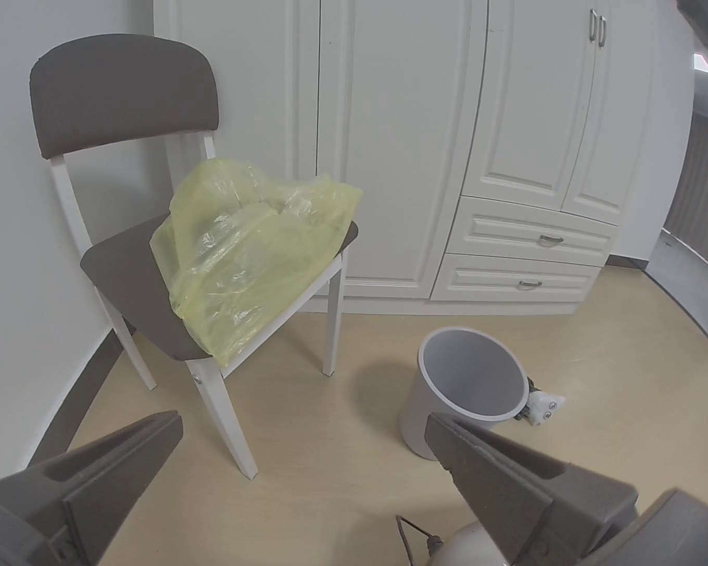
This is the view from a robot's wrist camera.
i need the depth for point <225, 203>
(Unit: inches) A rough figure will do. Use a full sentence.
Point <225, 203> sits 11 in from the camera.

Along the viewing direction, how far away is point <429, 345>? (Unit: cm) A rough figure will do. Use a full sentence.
Along the camera's viewing axis, point <429, 345> is 56 cm out.

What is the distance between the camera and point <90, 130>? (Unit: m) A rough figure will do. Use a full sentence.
The camera is separated from point <90, 130> by 0.26 m.

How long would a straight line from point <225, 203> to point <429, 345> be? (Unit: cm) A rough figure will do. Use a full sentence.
Measured point to point, point <225, 203> and point <429, 345> are 47 cm apart.

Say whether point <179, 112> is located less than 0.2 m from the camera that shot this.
nope

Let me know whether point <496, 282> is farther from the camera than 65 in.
nope

